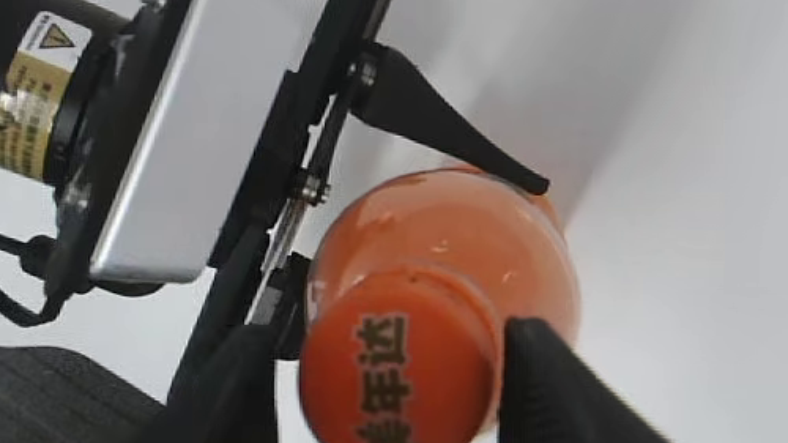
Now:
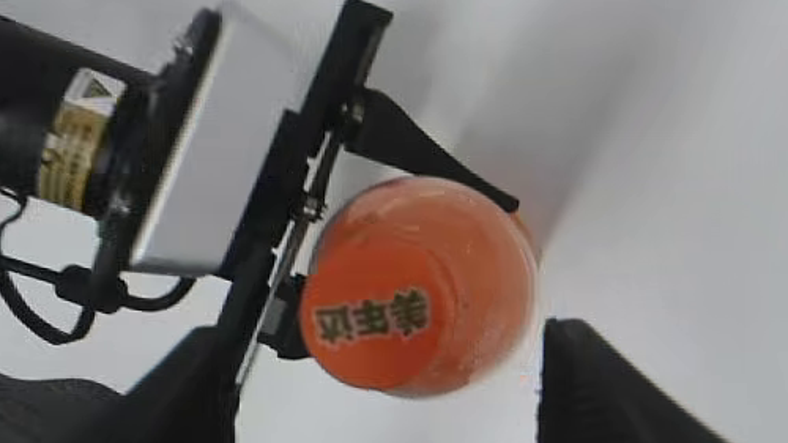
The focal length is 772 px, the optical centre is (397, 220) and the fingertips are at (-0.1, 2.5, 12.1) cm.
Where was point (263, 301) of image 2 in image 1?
[255, 290]
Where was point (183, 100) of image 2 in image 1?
[154, 68]
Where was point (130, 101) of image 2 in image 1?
[95, 56]
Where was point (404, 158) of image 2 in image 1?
[419, 130]
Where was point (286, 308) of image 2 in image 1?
[281, 298]
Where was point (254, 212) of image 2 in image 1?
[247, 192]
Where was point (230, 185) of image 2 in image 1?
[220, 166]
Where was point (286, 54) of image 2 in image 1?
[282, 3]
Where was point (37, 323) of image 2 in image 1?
[3, 303]
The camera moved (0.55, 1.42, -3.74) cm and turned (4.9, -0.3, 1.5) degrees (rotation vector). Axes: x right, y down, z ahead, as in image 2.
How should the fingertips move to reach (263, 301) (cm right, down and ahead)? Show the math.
In image 1: (255, 290)
Lens distortion: small
With the camera's turn undone = (255, 290) rotated by (-4.9, 0.3, -1.5) degrees = (260, 361)
Disparity in y = 361 − 301 = 60 px
Pixels from centre = 361 − 220 = 141 px
Depth = (focal length × move down − pixels from centre × move ahead) / disparity = (772 × 1.42 − 141 × (-3.74)) / 60 = (1096.24 − (-527.34)) / 60 = 1623.58 / 60 = 27.1 cm
Right of the camera = (x − centre x) × depth / focal length = (263 − 397) × 27.1 / 772 = -4.7 cm
Down from the camera = (y − centre y) × depth / focal length = (301 − 220) × 27.1 / 772 = 2.8 cm
Offset = (right, down, depth) − fingertips = (-4.7, 2.8, 27.1) − (-0.1, 2.5, 12.1) = (-4.6, 0.3, 15.0) cm
Would closing now pinch that exact spot? no
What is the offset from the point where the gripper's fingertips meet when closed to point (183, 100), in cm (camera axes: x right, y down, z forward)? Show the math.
In image 1: (154, 68)
Lens distortion: small
With the camera's turn undone = (154, 68) rotated by (-4.9, 0.3, -1.5) degrees = (158, 142)
Disparity in y = 142 − 100 = 42 px
Pixels from centre = 142 − 220 = -78 px
Depth = (focal length × move down − pixels from centre × move ahead) / disparity = (772 × 1.42 − (-78) × (-3.74)) / 42 = (1096.24 − 291.72) / 42 = 804.52 / 42 = 19.2 cm
Right of the camera = (x − centre x) × depth / focal length = (183 − 397) × 19.2 / 772 = -5.3 cm
Down from the camera = (y − centre y) × depth / focal length = (100 − 220) × 19.2 / 772 = -3.0 cm
Offset = (right, down, depth) − fingertips = (-5.3, -3.0, 19.2) − (-0.1, 2.5, 12.1) = (-5.2, -5.5, 7.1) cm
Would closing now pinch that exact spot? no
